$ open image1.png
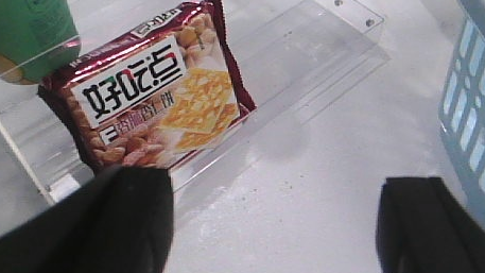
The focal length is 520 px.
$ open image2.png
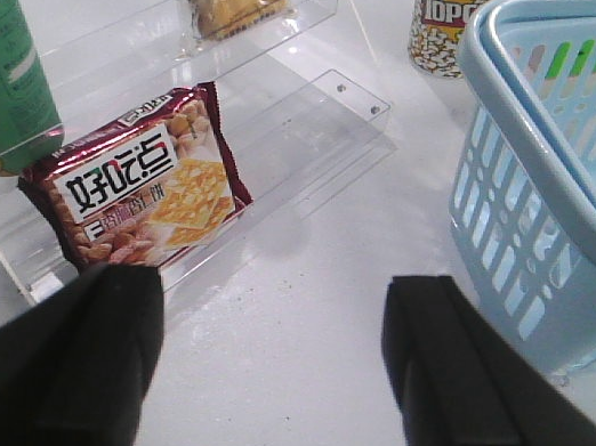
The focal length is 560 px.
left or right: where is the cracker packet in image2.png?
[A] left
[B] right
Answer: A
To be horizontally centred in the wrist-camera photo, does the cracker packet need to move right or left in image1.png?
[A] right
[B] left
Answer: A
